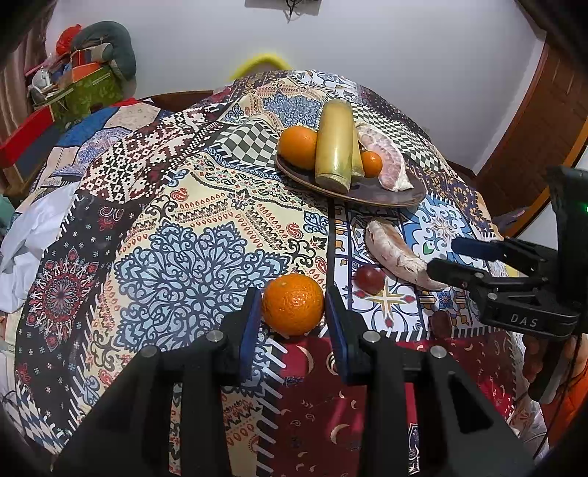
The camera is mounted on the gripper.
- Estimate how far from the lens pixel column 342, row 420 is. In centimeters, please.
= 9.9
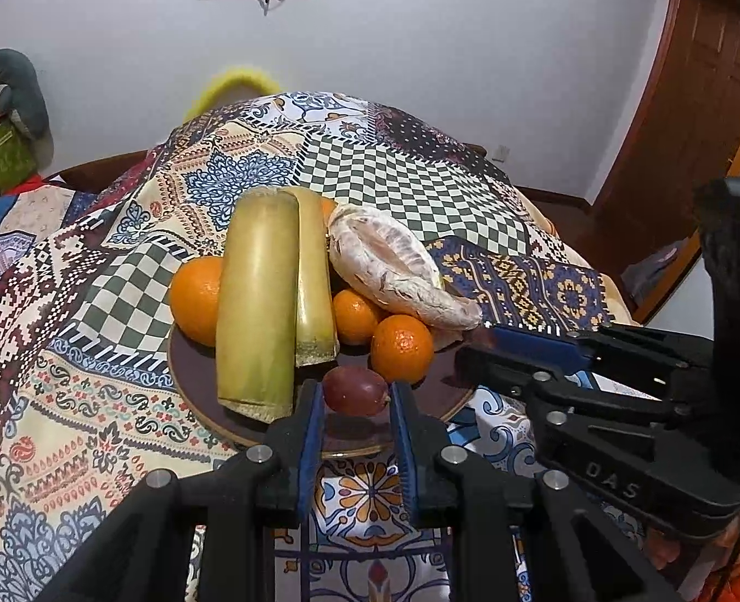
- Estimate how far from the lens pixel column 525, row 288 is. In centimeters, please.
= 27.0
